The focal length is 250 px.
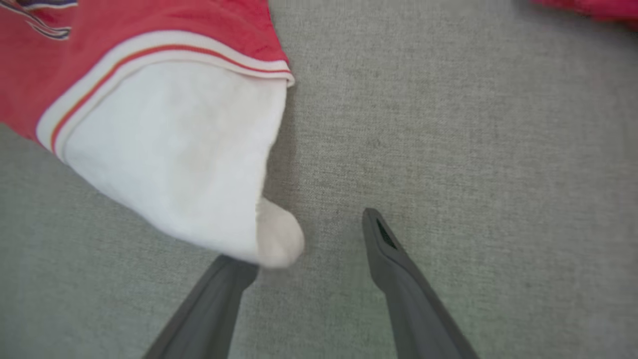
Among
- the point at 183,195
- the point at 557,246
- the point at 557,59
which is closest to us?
the point at 183,195

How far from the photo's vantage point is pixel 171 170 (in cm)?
7.9

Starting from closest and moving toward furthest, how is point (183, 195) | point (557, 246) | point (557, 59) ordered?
point (183, 195) → point (557, 246) → point (557, 59)

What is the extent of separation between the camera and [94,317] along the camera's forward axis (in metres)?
0.12

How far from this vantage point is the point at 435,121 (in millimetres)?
117

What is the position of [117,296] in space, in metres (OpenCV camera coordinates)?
(-0.099, 0.058, 0.118)

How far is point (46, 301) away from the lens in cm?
12.2

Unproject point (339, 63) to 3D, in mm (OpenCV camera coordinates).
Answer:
(11, -62, 132)

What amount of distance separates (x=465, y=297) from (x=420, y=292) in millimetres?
41

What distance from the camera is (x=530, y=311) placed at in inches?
3.63

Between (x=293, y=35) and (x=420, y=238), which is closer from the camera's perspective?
(x=420, y=238)

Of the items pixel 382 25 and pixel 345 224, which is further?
pixel 382 25

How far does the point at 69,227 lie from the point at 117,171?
0.09 metres

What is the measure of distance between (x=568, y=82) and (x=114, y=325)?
0.826ft

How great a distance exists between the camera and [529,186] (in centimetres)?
10.5

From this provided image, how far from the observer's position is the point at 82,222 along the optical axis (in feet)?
0.43

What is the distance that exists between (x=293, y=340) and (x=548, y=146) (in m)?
0.14

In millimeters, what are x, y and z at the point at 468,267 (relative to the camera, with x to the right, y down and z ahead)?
(60, 35, 99)

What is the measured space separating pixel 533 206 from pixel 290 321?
11.4cm

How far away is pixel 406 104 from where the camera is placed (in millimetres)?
121

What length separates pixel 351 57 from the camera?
13.2cm

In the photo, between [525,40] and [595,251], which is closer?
[595,251]

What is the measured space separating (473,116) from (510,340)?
9.4cm
